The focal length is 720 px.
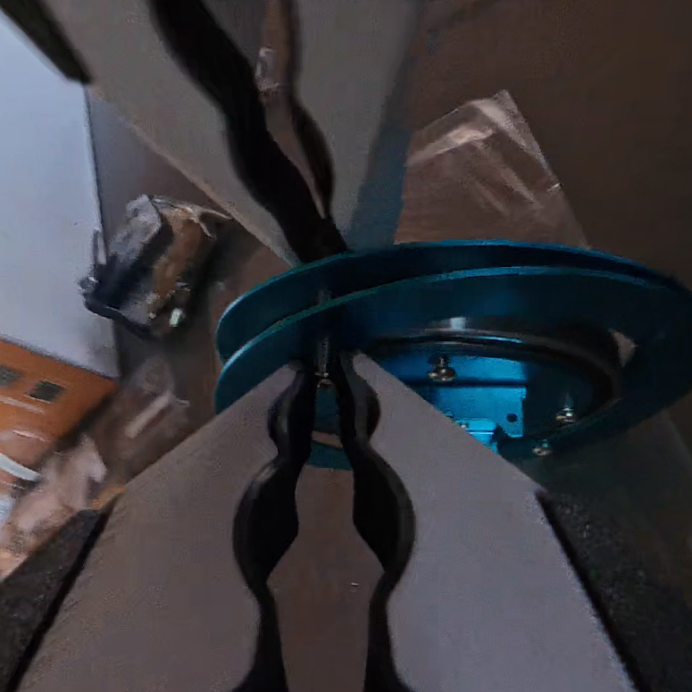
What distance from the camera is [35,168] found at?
461mm

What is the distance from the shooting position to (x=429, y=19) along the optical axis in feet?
1.122

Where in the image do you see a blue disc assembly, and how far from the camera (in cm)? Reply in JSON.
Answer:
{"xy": [663, 346], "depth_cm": 15.7}

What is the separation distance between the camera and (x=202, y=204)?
0.411 metres

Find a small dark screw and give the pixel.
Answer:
[322,355]

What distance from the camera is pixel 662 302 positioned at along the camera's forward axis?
14.2 centimetres

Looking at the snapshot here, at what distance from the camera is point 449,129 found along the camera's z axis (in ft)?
1.004

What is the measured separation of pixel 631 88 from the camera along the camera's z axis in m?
0.258

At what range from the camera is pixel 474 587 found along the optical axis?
8.0 centimetres
